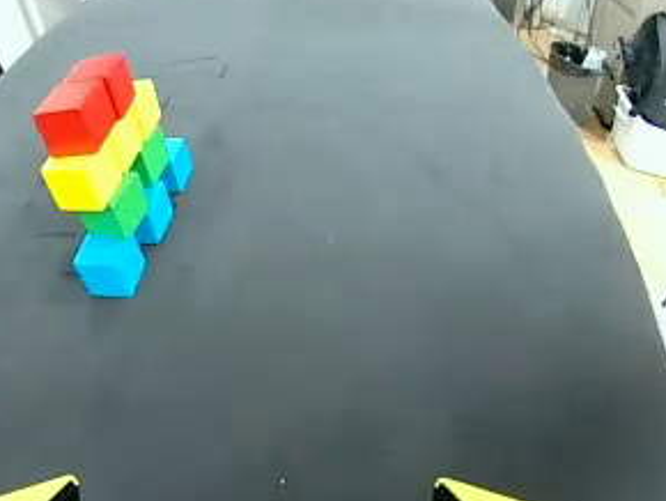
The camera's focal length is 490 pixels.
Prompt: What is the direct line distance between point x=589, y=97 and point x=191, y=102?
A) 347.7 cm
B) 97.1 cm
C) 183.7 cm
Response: C

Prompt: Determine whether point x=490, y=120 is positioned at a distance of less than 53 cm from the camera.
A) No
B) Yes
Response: B

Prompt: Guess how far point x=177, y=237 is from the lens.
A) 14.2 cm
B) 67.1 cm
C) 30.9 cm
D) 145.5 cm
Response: C

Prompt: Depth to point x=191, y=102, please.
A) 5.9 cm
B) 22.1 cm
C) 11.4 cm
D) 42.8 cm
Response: D

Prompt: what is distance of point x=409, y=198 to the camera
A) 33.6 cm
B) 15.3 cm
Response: A

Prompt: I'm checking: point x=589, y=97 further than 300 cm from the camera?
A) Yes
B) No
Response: B

